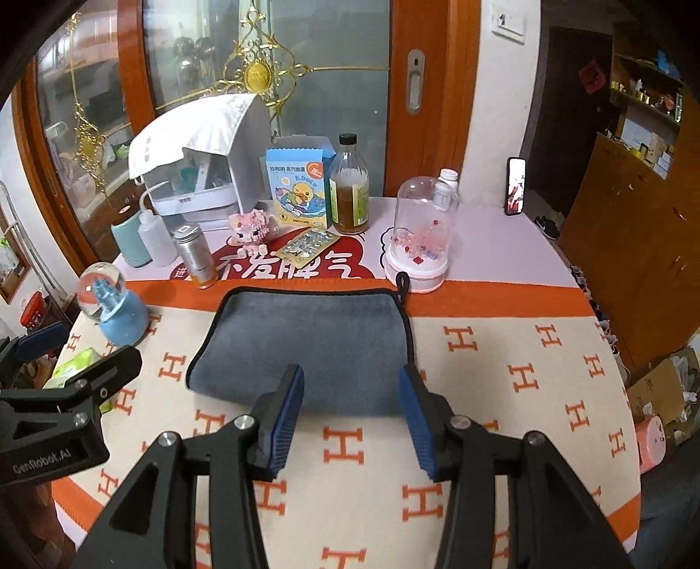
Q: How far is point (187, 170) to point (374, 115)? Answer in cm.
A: 45.3 cm
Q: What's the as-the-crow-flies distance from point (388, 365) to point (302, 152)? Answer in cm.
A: 38.6 cm
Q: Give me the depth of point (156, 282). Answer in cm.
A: 44.9 cm
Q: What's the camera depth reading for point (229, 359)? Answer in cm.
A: 32.6 cm
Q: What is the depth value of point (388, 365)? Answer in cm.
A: 32.3 cm
